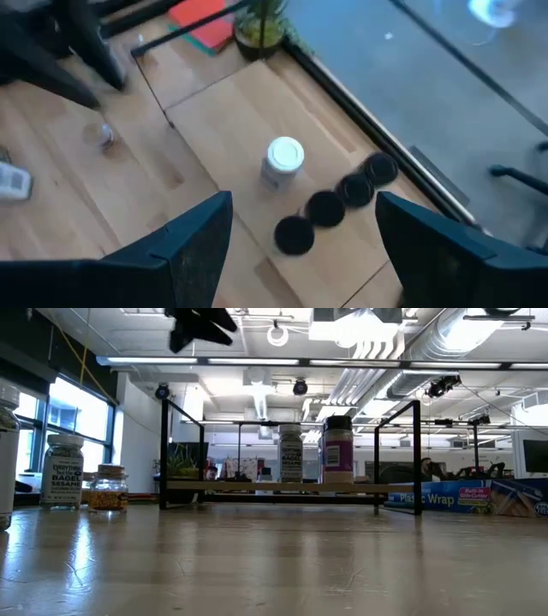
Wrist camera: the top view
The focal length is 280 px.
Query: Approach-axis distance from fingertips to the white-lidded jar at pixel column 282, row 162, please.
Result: 21.2 cm
